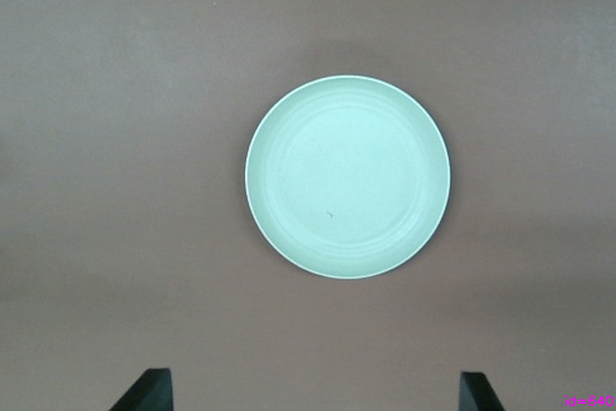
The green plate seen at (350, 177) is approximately 226 mm in width.
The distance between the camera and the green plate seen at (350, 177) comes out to 555 mm.
